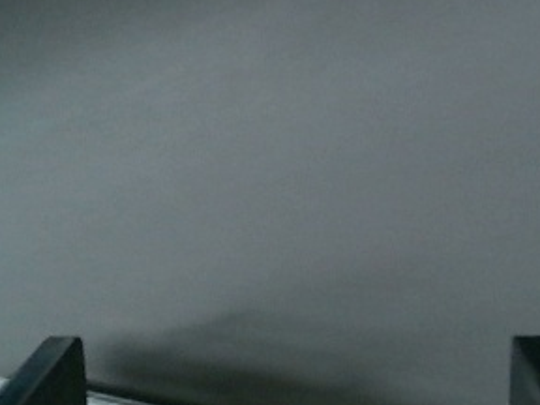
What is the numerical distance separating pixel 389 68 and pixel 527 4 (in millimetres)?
113

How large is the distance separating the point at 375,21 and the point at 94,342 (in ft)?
1.27

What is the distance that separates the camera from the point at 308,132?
578mm

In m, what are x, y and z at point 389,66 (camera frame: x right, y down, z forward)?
(0.091, -0.104, 0.544)

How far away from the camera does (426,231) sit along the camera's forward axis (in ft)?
1.86

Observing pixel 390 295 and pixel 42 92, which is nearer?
pixel 390 295

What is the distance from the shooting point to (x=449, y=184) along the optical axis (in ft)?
1.81

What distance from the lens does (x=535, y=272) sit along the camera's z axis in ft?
1.79

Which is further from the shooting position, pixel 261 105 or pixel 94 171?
pixel 94 171

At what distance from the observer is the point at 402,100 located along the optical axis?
54.7cm

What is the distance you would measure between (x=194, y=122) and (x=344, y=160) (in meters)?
0.13

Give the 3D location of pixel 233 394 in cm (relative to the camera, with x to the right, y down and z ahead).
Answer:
(-3.0, 16.5, 66.0)

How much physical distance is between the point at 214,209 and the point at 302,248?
0.269ft

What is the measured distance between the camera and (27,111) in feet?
2.17

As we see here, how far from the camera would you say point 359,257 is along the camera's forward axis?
591mm

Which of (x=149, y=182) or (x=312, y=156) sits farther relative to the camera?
(x=149, y=182)

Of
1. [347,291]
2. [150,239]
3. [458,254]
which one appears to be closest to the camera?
[458,254]

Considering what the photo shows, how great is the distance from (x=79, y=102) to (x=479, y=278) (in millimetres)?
367

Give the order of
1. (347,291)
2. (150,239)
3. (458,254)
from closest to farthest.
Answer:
1. (458,254)
2. (347,291)
3. (150,239)

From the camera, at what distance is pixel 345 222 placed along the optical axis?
58.7 centimetres

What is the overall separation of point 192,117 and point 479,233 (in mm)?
250

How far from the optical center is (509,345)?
0.57 m

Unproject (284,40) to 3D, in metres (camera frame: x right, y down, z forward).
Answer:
(0.011, -0.128, 0.566)
